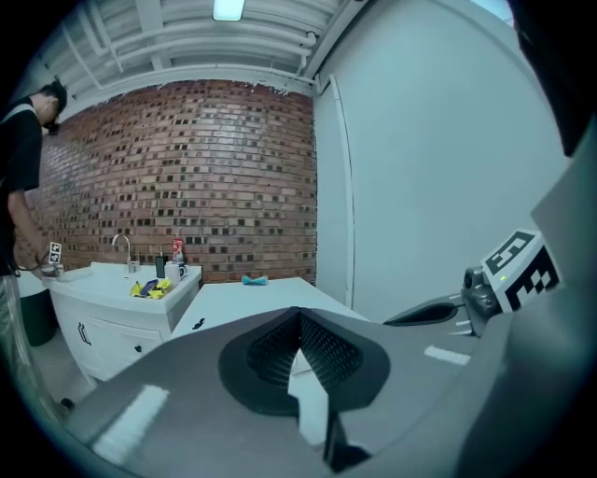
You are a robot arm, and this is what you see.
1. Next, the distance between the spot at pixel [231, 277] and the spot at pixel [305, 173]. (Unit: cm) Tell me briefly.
Straight-line distance, the spot at pixel [231, 277] to the spot at pixel [305, 173]: 95.6 cm.
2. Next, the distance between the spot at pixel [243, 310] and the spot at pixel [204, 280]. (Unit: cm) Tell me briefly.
Straight-line distance, the spot at pixel [243, 310] to the spot at pixel [204, 280]: 55.1 cm.
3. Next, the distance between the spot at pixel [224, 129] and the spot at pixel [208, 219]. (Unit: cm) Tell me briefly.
Straight-line distance, the spot at pixel [224, 129] to the spot at pixel [208, 219]: 70.6 cm.
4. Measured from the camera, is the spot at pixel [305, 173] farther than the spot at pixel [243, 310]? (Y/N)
Y
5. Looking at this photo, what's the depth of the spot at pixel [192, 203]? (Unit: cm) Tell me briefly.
The spot at pixel [192, 203] lies at roughly 78.8 cm from the camera.
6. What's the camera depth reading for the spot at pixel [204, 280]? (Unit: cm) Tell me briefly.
The spot at pixel [204, 280] sits 82.0 cm from the camera.
